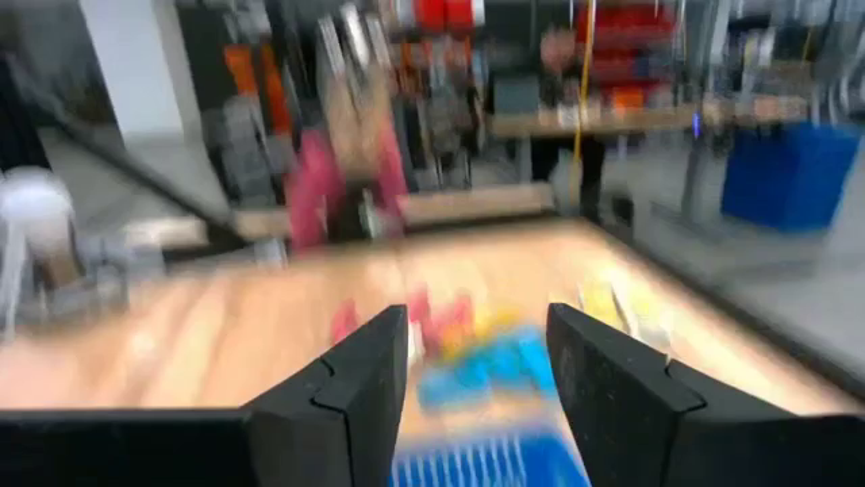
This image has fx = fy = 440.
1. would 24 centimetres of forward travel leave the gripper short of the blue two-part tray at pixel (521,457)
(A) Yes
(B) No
B
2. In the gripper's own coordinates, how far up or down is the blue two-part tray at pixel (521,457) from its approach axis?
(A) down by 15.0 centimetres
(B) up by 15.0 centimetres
A
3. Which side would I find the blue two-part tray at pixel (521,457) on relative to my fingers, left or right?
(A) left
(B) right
B
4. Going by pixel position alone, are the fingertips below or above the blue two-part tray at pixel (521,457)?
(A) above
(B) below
A
